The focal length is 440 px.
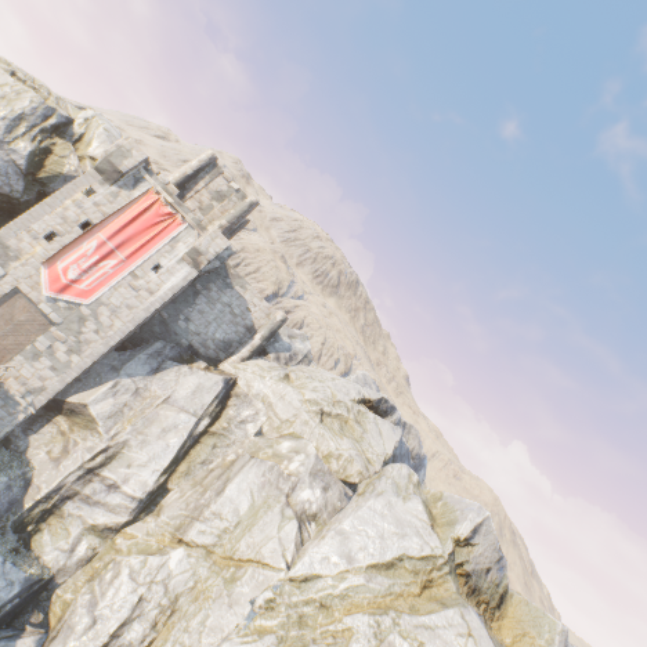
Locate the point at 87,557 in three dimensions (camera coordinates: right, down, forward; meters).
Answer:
(-11.49, 11.47, 24.17)

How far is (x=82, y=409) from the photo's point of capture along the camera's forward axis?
28022 mm

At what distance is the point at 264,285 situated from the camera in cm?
7006

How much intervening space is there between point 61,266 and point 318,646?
24.3 meters

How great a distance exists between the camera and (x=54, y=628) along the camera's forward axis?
69.6ft

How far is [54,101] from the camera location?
3417 cm

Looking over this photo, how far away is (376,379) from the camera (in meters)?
75.2

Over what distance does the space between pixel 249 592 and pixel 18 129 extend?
2946 centimetres

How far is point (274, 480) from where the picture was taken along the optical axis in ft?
82.1

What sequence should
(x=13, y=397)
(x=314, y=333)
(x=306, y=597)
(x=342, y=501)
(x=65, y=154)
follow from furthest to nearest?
1. (x=314, y=333)
2. (x=65, y=154)
3. (x=13, y=397)
4. (x=342, y=501)
5. (x=306, y=597)

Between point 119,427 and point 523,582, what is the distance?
62.4 meters

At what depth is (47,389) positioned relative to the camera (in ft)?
91.2

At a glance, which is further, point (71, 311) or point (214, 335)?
point (214, 335)

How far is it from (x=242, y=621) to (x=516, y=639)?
1393 cm

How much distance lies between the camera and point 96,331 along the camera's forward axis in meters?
28.6

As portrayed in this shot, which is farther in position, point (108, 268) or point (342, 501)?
point (108, 268)

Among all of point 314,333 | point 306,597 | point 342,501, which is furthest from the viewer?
point 314,333

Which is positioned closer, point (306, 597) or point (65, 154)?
point (306, 597)

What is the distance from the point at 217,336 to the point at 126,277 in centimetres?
744

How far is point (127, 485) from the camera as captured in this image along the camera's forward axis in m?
26.1

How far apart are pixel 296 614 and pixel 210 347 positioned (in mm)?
18643

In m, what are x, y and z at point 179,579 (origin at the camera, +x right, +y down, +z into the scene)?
(-6.26, 11.26, 21.27)

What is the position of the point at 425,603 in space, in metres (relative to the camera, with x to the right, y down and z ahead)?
(4.68, 12.59, 20.56)
